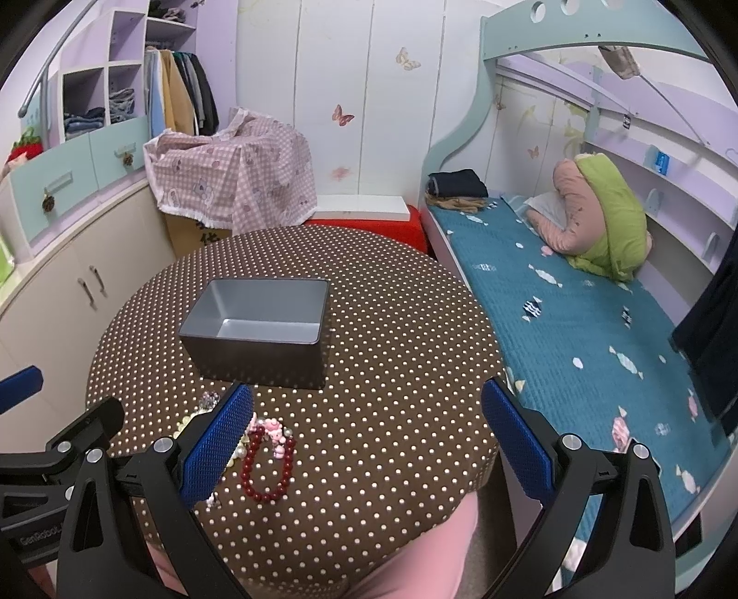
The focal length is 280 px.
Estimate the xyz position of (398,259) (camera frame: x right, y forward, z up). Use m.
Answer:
(0.058, 0.474, 0.079)

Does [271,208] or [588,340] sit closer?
[588,340]

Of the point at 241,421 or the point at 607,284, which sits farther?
the point at 607,284

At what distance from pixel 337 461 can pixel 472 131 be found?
1786mm

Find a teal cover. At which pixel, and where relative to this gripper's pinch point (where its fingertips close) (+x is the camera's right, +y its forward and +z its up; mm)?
[577,323], offset (745, 664, -21)

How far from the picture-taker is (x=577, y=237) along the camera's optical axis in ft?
3.388

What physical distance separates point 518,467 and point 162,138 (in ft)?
4.383

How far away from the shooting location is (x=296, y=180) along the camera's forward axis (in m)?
1.337

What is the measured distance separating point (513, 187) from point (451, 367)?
1799 millimetres

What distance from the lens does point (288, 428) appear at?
24.0 cm

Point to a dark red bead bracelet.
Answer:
(268,466)

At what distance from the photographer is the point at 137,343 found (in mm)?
302

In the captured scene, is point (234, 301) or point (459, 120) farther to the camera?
point (459, 120)

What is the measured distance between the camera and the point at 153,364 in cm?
28.0

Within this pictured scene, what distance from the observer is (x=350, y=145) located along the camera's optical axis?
1.497 meters

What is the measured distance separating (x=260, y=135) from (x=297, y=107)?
46.8 cm

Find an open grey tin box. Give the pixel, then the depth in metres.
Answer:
(258, 330), 0.332 metres

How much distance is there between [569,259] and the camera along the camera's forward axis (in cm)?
112.1

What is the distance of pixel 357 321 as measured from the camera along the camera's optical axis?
13.99 inches

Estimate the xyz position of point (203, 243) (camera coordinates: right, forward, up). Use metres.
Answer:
(-0.695, 1.076, 0.272)
